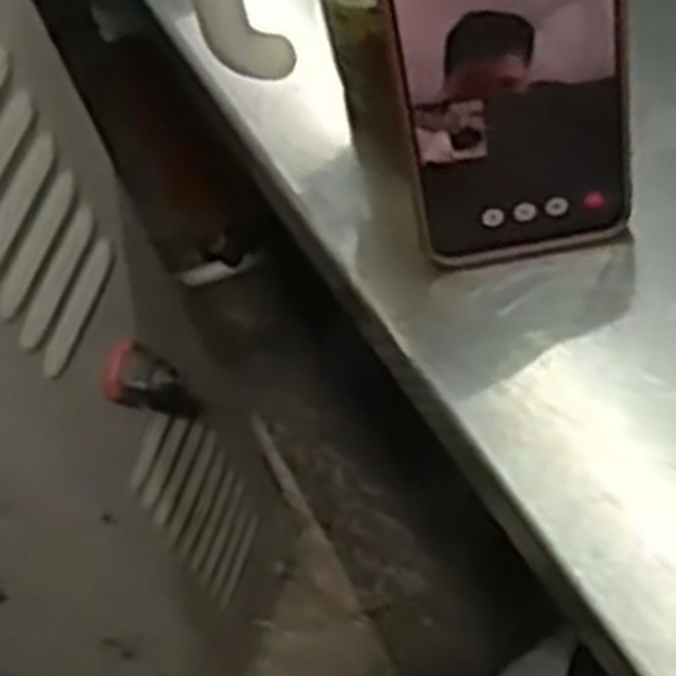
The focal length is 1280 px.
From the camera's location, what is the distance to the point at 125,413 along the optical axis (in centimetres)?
75.9

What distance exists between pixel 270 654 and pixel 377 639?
9.3 cm

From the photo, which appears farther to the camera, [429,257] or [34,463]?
[34,463]

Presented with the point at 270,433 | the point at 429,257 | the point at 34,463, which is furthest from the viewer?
the point at 270,433

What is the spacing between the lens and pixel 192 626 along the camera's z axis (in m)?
0.964

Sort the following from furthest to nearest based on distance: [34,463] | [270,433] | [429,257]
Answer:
1. [270,433]
2. [34,463]
3. [429,257]

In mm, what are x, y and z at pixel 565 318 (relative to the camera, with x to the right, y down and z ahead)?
(83, -7, 460)

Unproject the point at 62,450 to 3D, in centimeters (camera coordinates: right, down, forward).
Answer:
(-14.8, 6.1, 71.7)

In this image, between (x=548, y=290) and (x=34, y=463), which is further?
(x=34, y=463)

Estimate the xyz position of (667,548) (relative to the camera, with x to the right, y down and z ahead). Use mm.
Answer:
(107, 69, 407)

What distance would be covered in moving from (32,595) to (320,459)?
455 mm

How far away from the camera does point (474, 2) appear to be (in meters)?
0.391

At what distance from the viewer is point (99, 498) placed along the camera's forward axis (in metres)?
0.773

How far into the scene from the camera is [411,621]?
1.120 m

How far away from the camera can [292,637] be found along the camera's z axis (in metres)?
1.098

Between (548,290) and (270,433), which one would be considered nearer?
(548,290)

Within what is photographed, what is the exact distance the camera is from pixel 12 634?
0.819 metres

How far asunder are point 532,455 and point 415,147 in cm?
11.2

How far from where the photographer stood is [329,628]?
1.106m

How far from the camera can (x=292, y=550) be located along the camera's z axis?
3.695 feet

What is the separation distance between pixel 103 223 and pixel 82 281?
3.3 centimetres

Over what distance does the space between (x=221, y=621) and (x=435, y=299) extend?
0.594 metres

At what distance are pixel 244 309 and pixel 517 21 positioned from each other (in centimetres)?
89.9
